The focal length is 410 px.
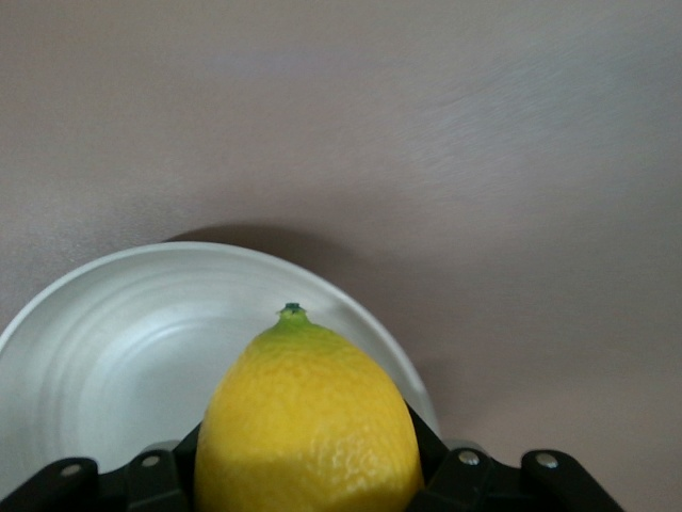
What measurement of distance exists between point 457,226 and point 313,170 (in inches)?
2.48

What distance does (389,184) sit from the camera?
0.547 feet

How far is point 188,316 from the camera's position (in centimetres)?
16.7

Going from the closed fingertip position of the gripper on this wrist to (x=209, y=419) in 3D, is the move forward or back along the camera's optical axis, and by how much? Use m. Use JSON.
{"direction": "back", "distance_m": 0.051}

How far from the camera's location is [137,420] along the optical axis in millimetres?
175

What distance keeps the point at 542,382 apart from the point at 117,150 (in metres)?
0.204

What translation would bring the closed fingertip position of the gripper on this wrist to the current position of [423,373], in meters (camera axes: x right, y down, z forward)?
(0.045, -0.009, 0.015)

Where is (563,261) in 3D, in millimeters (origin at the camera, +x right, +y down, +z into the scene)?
(91, 2, 170)

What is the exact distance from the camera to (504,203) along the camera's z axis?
167 mm

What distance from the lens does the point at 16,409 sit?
16.1 cm

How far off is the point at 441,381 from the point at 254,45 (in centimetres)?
15.8

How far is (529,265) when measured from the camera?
0.171 metres

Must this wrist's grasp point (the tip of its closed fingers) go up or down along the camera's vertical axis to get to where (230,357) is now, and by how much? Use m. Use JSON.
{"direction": "up", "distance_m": 0.018}

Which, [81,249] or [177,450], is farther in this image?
[81,249]

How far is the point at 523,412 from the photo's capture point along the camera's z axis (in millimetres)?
181

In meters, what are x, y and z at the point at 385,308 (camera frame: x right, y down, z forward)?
(0.018, 0.022, 0.175)

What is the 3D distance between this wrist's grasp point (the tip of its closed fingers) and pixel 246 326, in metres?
0.043

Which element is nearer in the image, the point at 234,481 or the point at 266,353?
the point at 234,481

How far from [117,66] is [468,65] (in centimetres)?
13.8

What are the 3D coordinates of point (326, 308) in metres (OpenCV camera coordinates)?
(-0.007, 0.020, 0.162)

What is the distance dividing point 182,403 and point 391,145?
0.138 meters

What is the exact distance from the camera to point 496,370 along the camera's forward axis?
178mm

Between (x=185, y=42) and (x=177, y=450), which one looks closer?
(x=177, y=450)

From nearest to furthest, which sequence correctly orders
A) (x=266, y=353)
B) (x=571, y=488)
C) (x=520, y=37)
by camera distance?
(x=571, y=488)
(x=266, y=353)
(x=520, y=37)

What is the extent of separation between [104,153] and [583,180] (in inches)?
7.66

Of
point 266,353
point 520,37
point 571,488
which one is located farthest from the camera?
point 520,37

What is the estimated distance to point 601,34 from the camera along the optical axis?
15.6 cm
